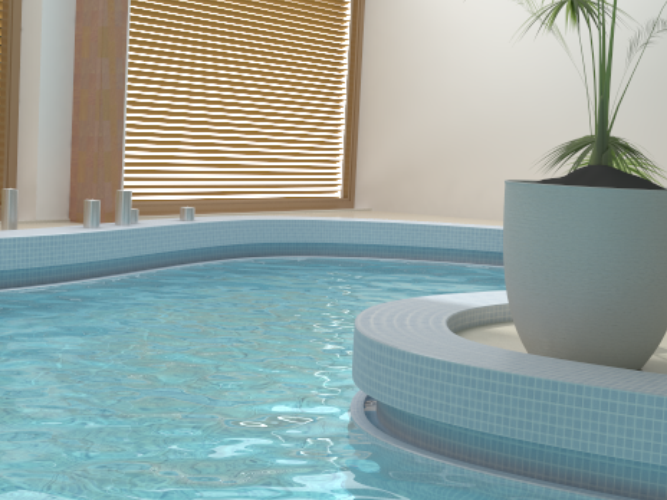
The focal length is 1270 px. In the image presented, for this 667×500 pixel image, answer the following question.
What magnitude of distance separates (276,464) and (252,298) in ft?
13.6

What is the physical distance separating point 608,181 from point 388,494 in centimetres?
144

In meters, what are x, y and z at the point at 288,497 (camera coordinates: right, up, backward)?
(-0.13, -0.70, -3.61)

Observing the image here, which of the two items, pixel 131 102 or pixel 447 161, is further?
pixel 447 161

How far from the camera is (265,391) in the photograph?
511 centimetres

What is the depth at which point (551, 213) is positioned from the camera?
4.34 metres

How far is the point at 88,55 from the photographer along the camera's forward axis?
402 inches

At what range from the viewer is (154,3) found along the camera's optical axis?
38.6 ft

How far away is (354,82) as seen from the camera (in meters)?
14.5

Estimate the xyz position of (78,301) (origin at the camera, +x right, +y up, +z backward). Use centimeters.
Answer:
(-152, -30, -753)

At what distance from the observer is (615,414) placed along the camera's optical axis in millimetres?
3740

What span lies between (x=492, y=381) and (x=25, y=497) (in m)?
1.45

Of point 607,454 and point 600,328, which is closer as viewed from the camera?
point 607,454

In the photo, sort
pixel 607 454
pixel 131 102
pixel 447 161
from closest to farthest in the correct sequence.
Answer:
pixel 607 454, pixel 131 102, pixel 447 161

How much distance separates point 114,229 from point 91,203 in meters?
0.24

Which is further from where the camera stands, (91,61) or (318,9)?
(318,9)

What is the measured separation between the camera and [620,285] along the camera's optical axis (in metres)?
4.31

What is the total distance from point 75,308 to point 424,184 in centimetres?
754

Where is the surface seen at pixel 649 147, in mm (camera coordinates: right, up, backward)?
(3166, 1032, -12922)

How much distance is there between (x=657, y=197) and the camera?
429 cm

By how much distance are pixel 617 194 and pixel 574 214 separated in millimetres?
155

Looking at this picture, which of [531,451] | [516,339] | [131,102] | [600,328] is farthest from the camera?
[131,102]

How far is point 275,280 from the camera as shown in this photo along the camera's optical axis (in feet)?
30.1
